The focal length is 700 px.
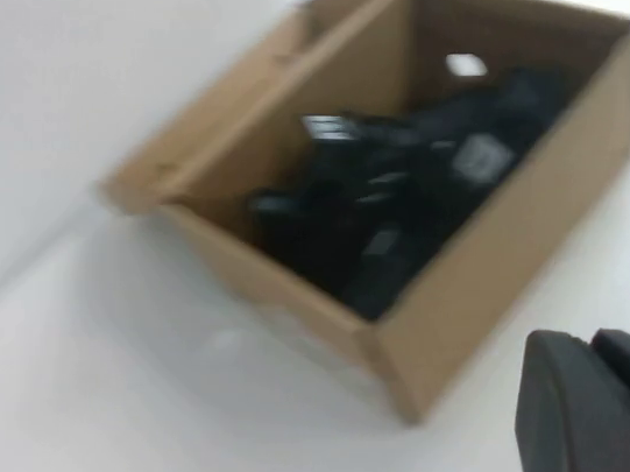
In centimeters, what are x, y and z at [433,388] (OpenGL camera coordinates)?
(8.2, -10.6, -49.0)

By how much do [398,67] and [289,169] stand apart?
0.490ft

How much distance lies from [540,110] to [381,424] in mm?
267

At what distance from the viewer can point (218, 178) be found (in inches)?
22.23

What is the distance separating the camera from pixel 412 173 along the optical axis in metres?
0.566

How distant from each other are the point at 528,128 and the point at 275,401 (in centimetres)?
28.5

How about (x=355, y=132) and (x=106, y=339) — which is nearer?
(x=355, y=132)

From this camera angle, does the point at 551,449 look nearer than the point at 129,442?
Yes

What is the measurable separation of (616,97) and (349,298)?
238 mm

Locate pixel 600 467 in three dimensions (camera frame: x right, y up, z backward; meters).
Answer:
(0.028, -0.023, -0.071)

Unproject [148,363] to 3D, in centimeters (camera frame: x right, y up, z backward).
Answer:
(-14.4, -11.0, -61.2)

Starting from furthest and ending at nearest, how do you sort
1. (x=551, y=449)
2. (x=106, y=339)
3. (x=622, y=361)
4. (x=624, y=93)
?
(x=106, y=339) > (x=624, y=93) > (x=622, y=361) > (x=551, y=449)

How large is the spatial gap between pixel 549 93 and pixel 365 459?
0.312m

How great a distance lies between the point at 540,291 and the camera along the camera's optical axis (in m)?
0.538

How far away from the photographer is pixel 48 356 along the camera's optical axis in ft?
2.147

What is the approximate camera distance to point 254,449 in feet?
1.733

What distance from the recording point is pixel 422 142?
0.575 meters

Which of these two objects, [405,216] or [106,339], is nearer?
[405,216]

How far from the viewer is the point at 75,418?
59.9cm

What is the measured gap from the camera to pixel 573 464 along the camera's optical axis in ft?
0.237

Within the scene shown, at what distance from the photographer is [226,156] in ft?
1.843

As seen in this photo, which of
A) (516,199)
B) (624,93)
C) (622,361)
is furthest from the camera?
(624,93)

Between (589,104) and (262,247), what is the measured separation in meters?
0.284
